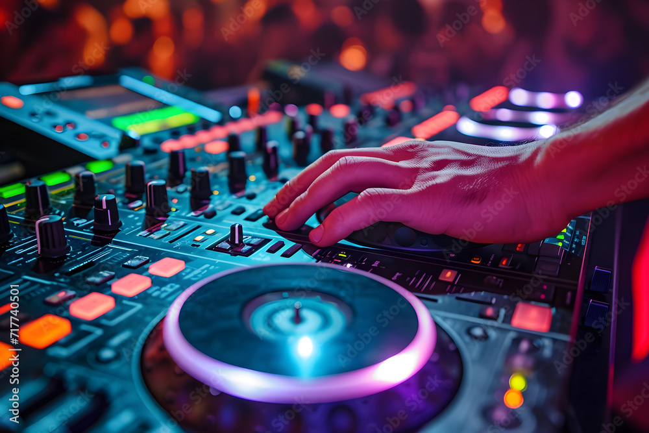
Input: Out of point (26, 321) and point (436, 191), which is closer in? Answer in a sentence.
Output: Point (26, 321) is closest.
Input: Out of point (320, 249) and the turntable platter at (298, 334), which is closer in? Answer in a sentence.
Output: The turntable platter at (298, 334) is closest.
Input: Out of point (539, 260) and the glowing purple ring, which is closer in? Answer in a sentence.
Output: The glowing purple ring is closest.
